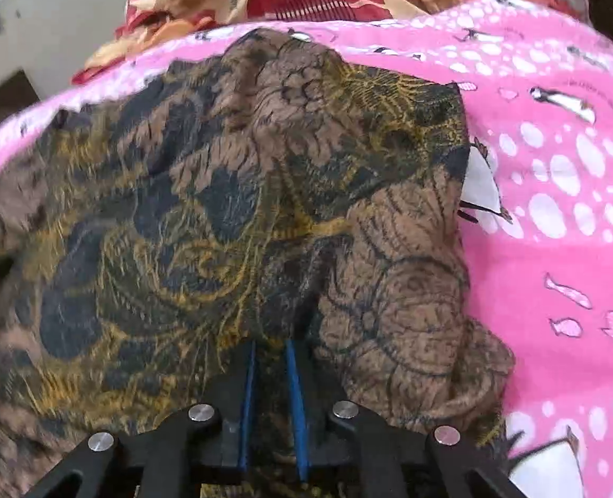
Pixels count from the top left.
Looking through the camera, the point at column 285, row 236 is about 0.127 m away.
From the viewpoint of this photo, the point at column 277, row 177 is 0.140 m away.
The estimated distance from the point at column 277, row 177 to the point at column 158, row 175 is 0.065 m.
